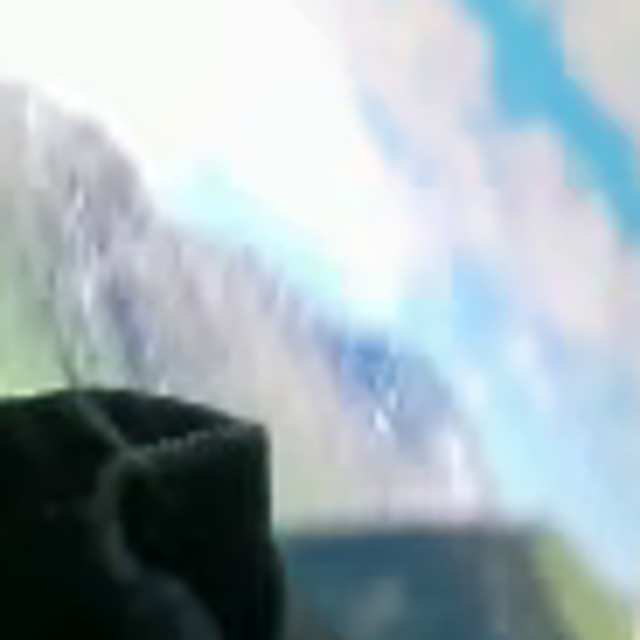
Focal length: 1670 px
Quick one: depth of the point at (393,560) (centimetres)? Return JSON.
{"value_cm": 60.5}
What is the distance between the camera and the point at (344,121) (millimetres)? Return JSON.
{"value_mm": 635}
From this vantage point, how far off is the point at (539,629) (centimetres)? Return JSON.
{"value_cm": 63.9}
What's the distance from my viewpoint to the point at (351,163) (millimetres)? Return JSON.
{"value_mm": 633}
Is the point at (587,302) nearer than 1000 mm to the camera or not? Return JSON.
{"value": true}
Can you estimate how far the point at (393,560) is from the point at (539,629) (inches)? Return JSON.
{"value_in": 2.8}
